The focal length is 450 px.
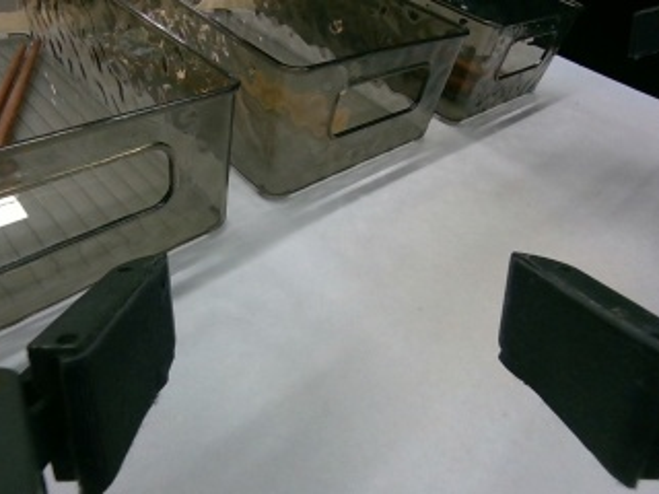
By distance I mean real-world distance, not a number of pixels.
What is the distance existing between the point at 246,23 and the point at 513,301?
1.362ft

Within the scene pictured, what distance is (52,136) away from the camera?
0.129 metres

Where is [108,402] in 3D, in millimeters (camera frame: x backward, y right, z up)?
(-64, -33, -23)

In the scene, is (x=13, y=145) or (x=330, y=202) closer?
(x=13, y=145)

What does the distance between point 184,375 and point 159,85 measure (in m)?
0.144

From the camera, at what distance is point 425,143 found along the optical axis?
32.8 cm

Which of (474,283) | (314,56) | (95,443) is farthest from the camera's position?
(314,56)

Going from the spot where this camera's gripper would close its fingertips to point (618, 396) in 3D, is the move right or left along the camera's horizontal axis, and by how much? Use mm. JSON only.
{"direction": "right", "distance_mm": 43}

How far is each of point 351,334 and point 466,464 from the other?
6.5 cm

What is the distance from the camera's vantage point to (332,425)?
0.164 m

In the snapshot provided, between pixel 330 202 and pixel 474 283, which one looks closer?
pixel 474 283

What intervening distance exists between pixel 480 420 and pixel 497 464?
16mm

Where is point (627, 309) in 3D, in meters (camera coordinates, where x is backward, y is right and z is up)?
(-0.077, 0.050, -0.010)

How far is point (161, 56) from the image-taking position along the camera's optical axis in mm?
207

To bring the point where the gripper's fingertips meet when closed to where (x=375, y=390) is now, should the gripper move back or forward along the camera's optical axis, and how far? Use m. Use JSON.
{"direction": "forward", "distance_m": 0.065}

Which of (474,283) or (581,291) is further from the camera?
(474,283)

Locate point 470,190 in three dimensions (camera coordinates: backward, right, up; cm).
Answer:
(-29.6, 9.1, 3.7)

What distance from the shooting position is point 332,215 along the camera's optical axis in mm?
249

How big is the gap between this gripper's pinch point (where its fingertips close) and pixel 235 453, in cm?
8.2

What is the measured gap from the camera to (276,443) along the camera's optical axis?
155mm

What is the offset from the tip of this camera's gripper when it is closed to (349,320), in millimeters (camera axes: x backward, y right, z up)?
(-88, 5, -26)

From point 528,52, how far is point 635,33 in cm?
10.4

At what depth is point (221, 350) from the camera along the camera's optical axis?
17.6cm

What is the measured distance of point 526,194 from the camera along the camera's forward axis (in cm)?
30.7

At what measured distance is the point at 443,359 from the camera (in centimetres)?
19.6

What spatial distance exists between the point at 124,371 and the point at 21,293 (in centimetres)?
11.9

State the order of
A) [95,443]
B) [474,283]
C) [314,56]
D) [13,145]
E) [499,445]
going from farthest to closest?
1. [314,56]
2. [474,283]
3. [499,445]
4. [13,145]
5. [95,443]
